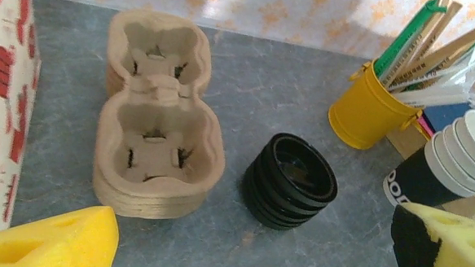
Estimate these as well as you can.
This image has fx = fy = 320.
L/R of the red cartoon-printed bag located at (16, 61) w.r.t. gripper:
left
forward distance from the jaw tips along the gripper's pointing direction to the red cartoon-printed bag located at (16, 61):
0.173 m
